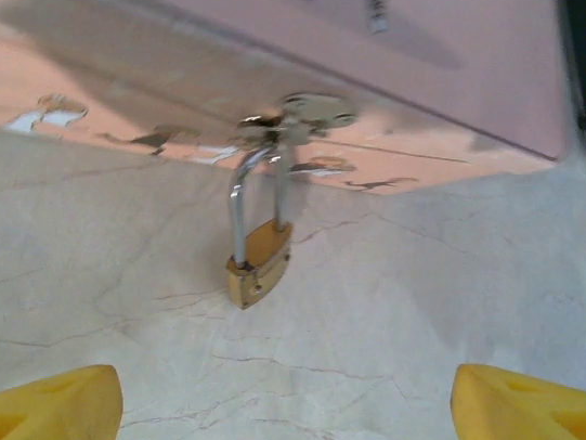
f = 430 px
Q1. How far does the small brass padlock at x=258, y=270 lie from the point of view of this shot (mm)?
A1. approximately 150 mm

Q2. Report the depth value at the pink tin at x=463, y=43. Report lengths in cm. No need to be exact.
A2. approximately 13 cm

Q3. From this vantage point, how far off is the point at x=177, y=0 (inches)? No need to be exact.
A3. approximately 3 in

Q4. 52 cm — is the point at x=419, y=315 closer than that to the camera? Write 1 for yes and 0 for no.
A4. 1

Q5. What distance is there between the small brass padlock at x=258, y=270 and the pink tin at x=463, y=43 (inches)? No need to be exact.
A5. approximately 4 in

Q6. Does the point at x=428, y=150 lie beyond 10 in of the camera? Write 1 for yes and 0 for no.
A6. 0

